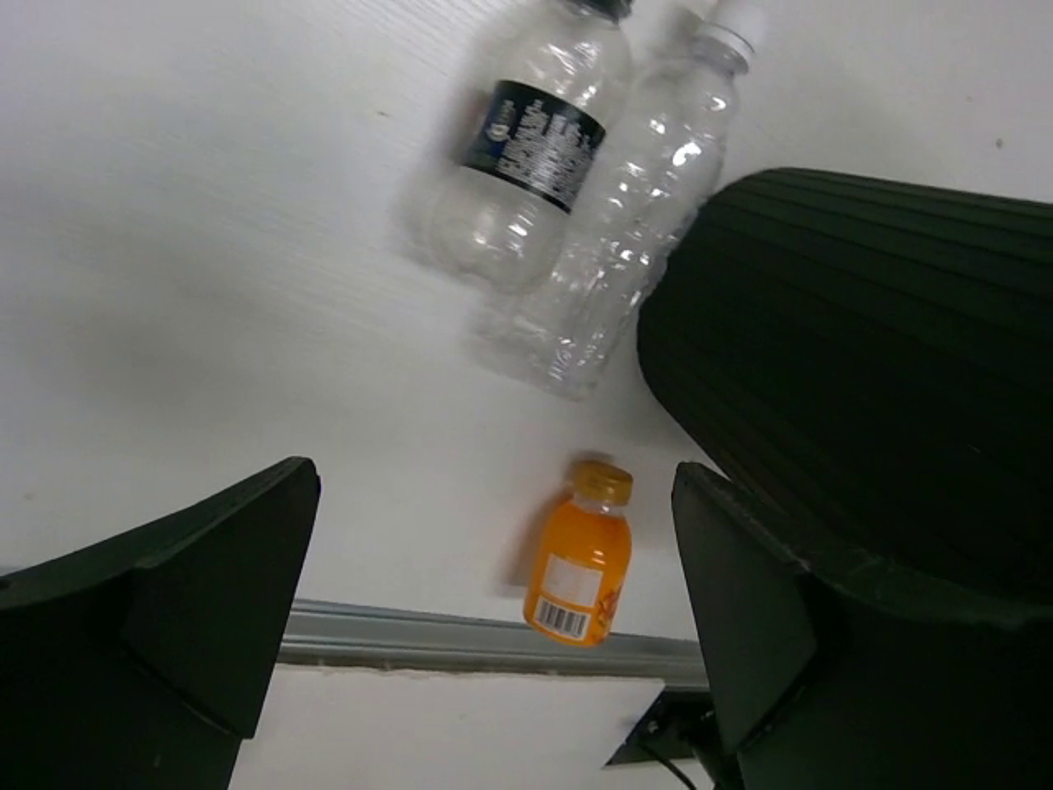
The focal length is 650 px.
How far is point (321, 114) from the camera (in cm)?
29.2
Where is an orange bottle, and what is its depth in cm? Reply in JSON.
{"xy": [586, 542], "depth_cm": 43.0}
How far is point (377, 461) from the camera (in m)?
0.392
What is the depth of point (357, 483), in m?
0.394
